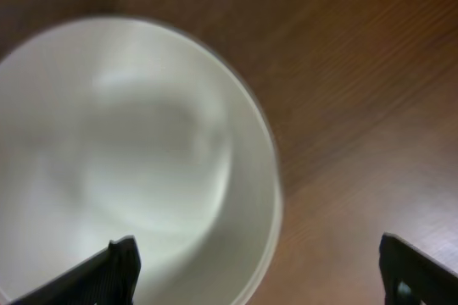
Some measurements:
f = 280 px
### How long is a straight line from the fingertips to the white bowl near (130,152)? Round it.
My estimate: 15 cm.

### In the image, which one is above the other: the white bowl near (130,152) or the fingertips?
In the image, the white bowl near (130,152) is above the fingertips.

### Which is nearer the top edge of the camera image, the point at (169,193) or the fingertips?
The point at (169,193) is nearer the top of the camera image than the fingertips.

